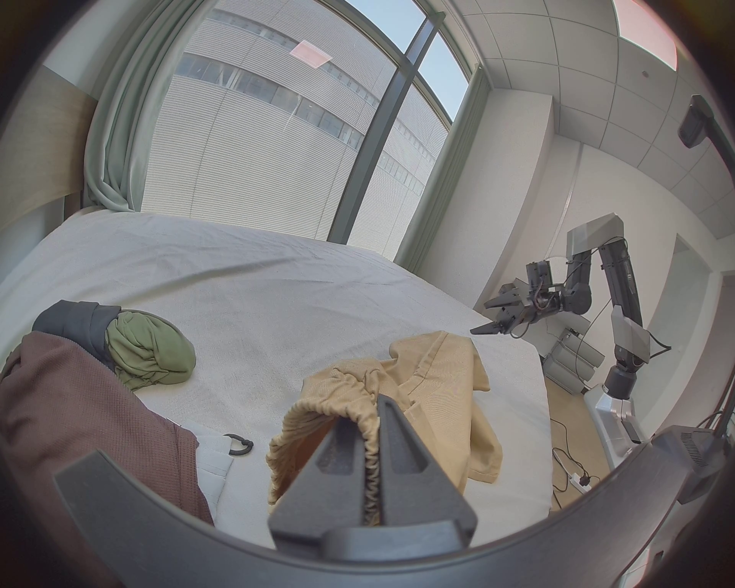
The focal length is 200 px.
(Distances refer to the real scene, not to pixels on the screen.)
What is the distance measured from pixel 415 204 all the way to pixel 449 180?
47.5 centimetres

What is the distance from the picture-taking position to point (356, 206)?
4.659ft

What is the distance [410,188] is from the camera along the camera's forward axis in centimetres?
173.6

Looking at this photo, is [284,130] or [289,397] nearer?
[289,397]

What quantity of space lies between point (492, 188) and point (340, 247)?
5.646 feet

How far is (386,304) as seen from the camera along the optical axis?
2.147 feet

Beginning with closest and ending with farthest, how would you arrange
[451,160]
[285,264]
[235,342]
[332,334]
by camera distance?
1. [235,342]
2. [332,334]
3. [285,264]
4. [451,160]

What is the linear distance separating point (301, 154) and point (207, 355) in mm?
1311

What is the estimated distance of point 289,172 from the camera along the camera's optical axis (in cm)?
108.4

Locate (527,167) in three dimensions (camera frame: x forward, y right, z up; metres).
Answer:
(1.433, 1.631, 1.292)

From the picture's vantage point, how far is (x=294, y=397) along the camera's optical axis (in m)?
0.233

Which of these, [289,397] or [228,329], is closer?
[289,397]

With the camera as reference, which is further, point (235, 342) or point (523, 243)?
point (523, 243)

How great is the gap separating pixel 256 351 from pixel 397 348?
238 mm

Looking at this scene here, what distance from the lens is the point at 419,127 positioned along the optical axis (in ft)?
4.715

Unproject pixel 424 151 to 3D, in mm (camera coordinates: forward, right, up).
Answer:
(1612, 559, 1385)

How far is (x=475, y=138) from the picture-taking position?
1.712 metres

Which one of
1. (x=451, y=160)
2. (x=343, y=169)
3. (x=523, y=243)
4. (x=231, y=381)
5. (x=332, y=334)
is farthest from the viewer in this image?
(x=523, y=243)

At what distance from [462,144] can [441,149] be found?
309 mm

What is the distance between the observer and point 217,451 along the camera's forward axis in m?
0.129

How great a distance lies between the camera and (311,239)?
122.5 cm

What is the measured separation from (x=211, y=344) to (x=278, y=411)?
0.474 ft

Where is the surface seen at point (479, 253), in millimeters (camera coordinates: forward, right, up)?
(1841, 1155, 423)
